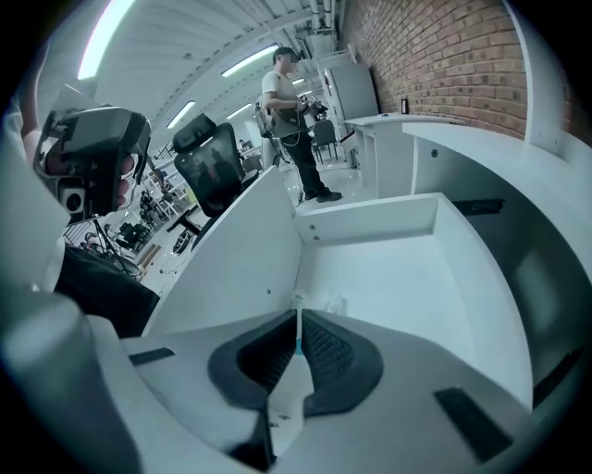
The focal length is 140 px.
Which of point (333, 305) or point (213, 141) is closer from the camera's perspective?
point (333, 305)

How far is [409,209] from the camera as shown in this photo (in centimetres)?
22.8

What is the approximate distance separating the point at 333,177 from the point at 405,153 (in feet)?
5.214

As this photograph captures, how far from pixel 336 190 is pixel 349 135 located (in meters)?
0.690

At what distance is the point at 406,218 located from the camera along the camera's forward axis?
24.1cm

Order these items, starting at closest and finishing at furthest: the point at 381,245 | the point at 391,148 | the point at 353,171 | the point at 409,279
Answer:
the point at 409,279 → the point at 381,245 → the point at 391,148 → the point at 353,171

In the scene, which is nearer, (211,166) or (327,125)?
(211,166)

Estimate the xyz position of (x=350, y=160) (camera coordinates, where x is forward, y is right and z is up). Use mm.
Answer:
(2090, 824, 1373)

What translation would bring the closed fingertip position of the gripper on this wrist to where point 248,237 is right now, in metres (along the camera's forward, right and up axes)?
(0.052, -0.055, 0.058)

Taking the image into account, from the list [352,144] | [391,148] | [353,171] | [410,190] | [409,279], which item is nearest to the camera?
[409,279]

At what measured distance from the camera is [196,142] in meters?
0.717

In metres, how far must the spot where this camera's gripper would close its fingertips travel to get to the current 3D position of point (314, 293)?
0.160

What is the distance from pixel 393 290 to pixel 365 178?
1.647m

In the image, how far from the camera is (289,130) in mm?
1052

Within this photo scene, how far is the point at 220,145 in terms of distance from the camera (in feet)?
2.544

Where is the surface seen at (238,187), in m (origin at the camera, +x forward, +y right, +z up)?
(0.959, -0.474, 0.411)

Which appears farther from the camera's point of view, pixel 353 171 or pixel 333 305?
pixel 353 171

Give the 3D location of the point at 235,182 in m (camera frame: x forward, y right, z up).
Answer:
(0.933, -0.487, 0.439)

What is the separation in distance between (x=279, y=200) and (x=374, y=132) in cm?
71.5

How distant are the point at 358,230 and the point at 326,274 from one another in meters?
0.117

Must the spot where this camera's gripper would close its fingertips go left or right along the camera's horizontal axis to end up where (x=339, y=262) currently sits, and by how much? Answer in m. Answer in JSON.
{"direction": "right", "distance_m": 0.087}

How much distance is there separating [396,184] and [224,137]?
1.173m

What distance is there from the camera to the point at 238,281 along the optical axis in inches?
5.47

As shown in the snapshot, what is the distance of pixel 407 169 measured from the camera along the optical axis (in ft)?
2.142

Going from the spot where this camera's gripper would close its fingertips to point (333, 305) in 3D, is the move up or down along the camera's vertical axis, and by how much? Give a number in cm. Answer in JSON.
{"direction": "down", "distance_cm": 5.9}

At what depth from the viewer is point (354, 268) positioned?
0.877ft

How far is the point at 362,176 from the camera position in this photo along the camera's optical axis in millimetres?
1512
